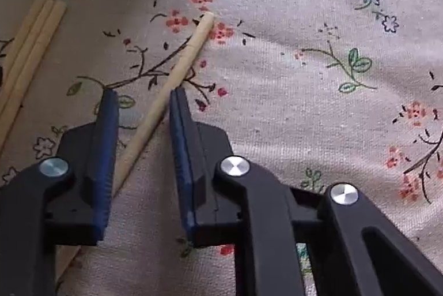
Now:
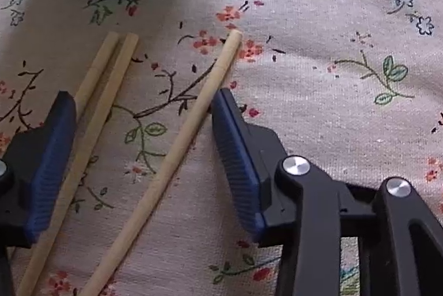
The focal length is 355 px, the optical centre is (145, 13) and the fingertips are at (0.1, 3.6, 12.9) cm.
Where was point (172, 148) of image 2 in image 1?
[142, 122]
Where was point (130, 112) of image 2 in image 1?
[100, 84]
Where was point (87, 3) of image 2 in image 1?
out of view
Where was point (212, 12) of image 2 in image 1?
out of view
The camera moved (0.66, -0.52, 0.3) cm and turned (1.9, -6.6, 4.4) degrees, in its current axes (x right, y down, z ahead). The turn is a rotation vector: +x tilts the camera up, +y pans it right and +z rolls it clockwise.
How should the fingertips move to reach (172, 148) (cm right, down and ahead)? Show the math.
Match in image 1: (142, 122)
Lens distortion: too large to triangulate
Estimated depth ~ 12.0 cm
Right of the camera ~ 1.0 cm
Down from the camera ~ 4.8 cm
Offset = (right, down, depth) - fingertips = (1.0, 4.8, 12.0) - (0.1, 3.6, 12.9) = (0.9, 1.2, -0.9) cm
Between the fingers? yes
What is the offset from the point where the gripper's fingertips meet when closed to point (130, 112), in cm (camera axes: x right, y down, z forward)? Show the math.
Match in image 1: (100, 84)
Lens distortion: small
With the camera's turn undone = (100, 84) rotated by (-1.9, 6.6, -4.4) degrees = (147, 97)
Parallax in x = 147 - 130 = 17 px
Pixels from centre = 147 - 145 = 2 px
Depth = (focal length * move right - pixels from centre * move ahead) / parallax = (355 * 0.66 - 2 * 0.3) / 17 = (234.3 - 0.6) / 17 = 233.7 / 17 = 13.7 cm
Right of the camera ~ -0.6 cm
Down from the camera ~ 4.0 cm
Offset = (right, down, depth) - fingertips = (-0.6, 4.0, 13.7) - (0.1, 3.6, 12.9) = (-0.7, 0.4, 0.8) cm
Between the fingers? maybe
